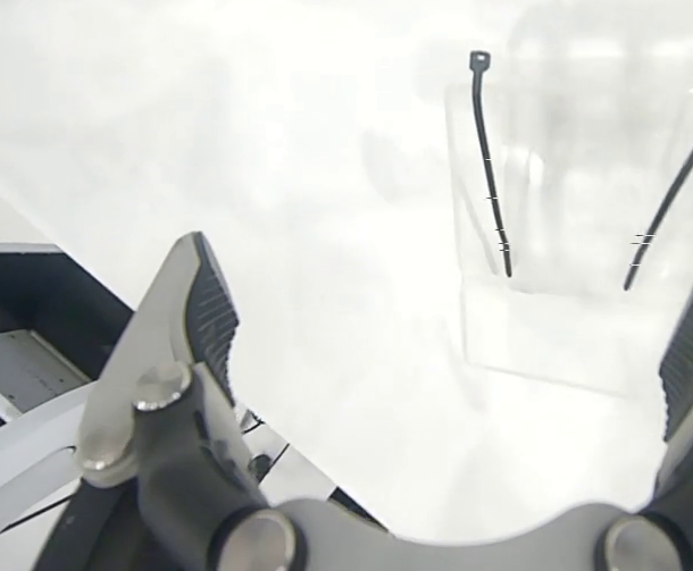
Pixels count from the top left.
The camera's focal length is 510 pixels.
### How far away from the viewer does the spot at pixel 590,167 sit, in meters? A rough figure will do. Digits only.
0.15

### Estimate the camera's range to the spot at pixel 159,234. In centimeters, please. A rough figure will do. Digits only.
29

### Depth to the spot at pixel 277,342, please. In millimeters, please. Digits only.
287

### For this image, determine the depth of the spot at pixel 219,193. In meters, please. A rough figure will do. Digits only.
0.25

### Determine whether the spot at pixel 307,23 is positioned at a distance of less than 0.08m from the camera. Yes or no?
No

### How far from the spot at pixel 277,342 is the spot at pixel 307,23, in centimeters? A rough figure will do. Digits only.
16

